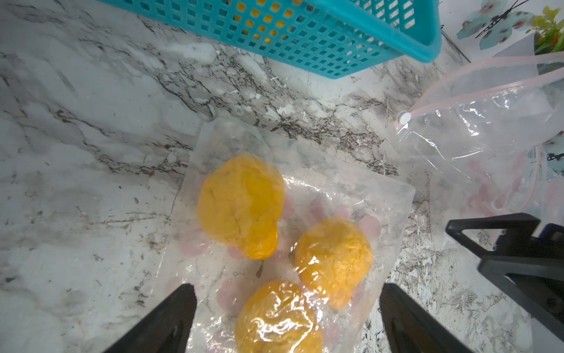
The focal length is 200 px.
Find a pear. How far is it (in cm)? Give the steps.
Position in the image: (279, 318)
Edges: (238, 316), (316, 316)
Size in pixels = 316 − 238 = 78 px
True size ≈ 6.6 cm
Depth = focal length × true size / size in pixels = 200 × 6.6 / 78 = 16.9 cm
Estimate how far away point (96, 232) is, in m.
0.142
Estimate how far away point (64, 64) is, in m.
0.143
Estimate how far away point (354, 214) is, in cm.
25.4
